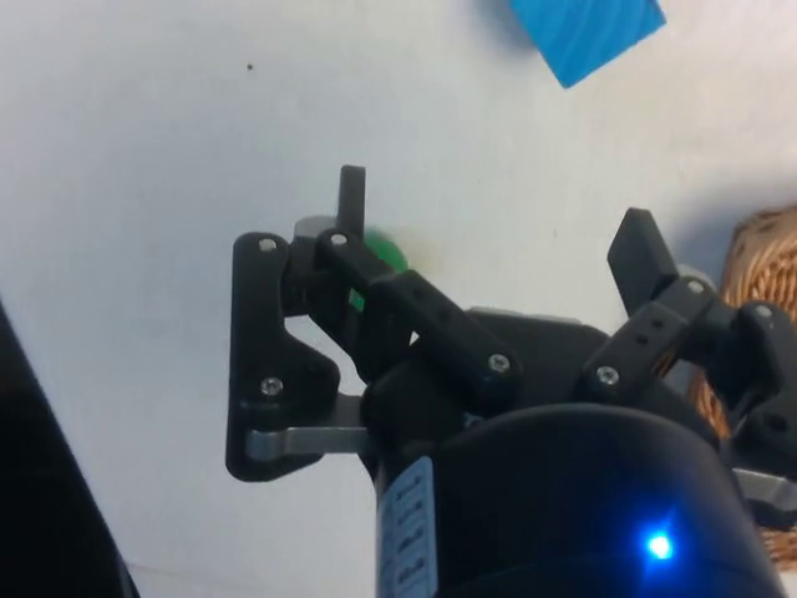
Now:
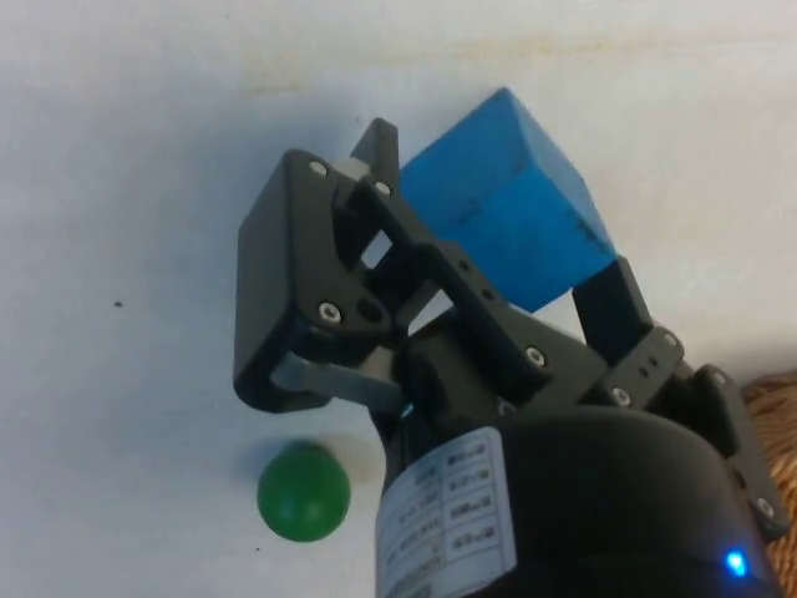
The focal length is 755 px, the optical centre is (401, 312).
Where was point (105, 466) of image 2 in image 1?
[203, 239]
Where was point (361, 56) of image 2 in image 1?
out of view
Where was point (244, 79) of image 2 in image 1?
out of view
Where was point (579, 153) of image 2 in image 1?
out of view
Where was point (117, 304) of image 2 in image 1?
[248, 68]
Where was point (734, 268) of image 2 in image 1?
[747, 95]
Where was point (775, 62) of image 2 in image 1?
out of view
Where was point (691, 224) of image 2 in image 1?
[717, 46]
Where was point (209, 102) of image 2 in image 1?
out of view
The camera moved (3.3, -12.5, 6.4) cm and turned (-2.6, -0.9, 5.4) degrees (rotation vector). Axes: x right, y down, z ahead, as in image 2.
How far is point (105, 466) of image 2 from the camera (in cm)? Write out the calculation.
Same point in image 1: (203, 239)
Lens distortion: small
With the camera's turn undone = (203, 239) rotated by (2.6, 0.9, -5.4) degrees = (207, 223)
Parallax in y = 223 - 466 = -243 px
Pixels from centre = 223 - 312 = -89 px
Depth = (focal length * move down - pixels from centre * move ahead) / parallax = (755 * (-12.5) - (-89) * 6.4) / (-243) = (-9437.5 - (-569.6)) / (-243) = -8867.9 / (-243) = 36.5 cm
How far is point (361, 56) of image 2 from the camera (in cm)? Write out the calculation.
Same point in image 1: out of view, so can't triangulate
Estimated depth ≈ 24.3 cm
